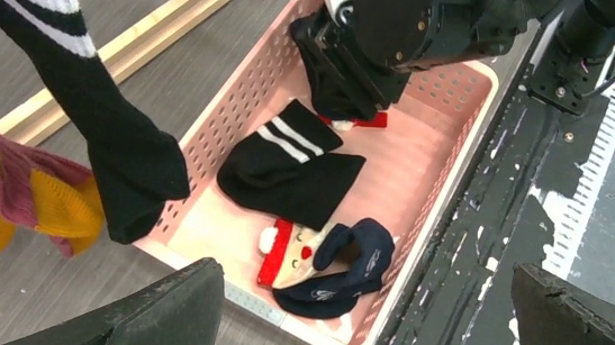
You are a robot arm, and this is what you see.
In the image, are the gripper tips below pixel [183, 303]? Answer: no
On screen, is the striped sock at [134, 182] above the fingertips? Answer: yes
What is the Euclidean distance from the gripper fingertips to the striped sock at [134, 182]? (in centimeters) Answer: approx 18.3 cm
